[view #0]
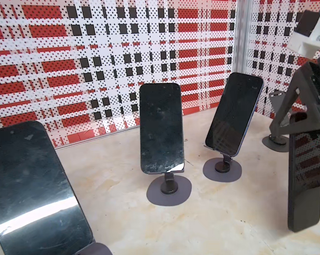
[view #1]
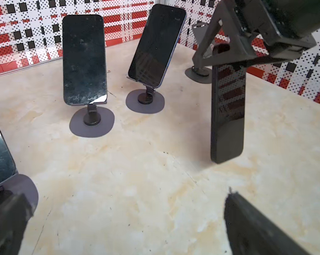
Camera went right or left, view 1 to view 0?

left

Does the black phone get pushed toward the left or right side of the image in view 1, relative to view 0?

left

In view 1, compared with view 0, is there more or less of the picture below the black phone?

more

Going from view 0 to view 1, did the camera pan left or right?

right

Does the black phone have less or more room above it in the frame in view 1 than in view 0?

less

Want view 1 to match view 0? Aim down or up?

up

